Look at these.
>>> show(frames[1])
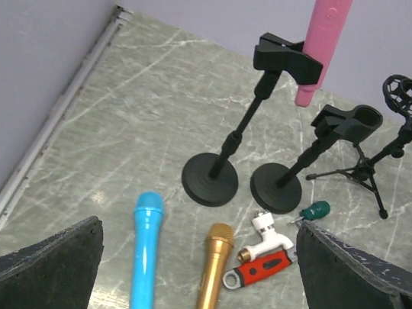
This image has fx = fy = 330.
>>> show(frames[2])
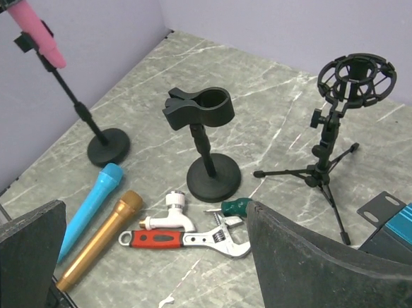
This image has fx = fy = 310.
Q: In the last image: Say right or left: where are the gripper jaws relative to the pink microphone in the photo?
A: Right.
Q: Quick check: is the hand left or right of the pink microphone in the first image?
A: Left.
